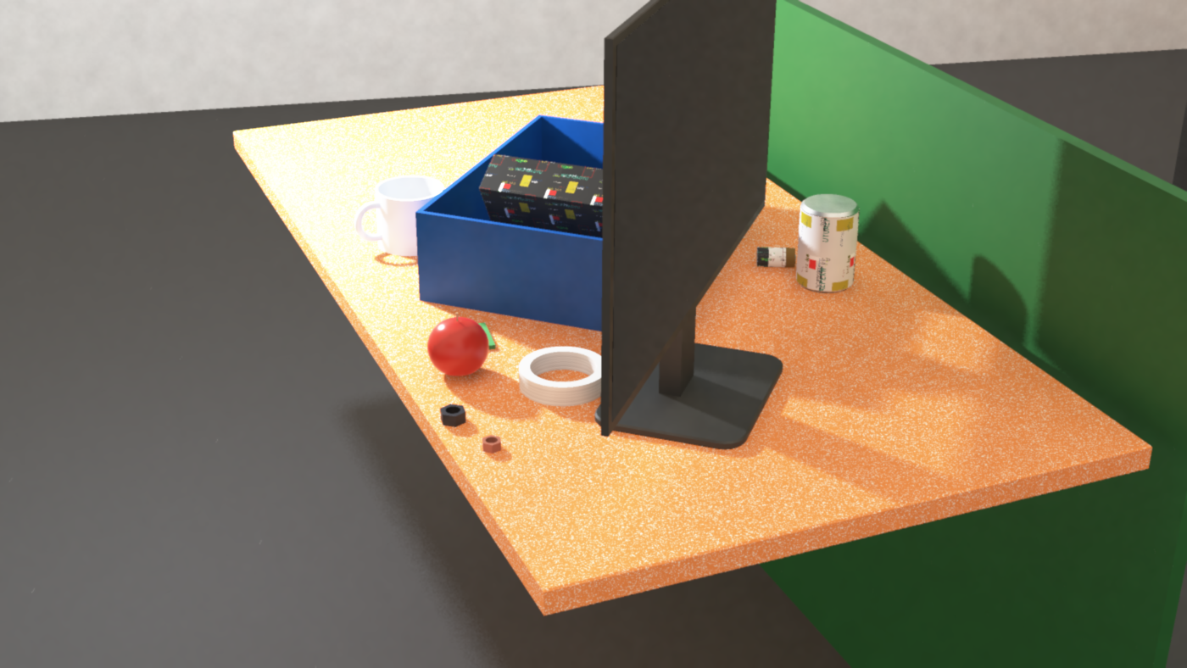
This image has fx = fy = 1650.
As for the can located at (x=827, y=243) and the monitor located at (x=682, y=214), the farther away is the can.
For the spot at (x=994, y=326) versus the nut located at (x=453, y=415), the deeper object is the spot at (x=994, y=326).
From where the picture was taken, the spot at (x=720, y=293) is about 2.1 m away.
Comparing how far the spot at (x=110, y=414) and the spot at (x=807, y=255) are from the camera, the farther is the spot at (x=110, y=414).
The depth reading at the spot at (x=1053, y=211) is 1.9 m.
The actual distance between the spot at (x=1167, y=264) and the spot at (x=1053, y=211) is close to 0.2 m.
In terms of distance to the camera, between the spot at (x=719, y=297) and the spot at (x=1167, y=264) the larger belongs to the spot at (x=719, y=297).
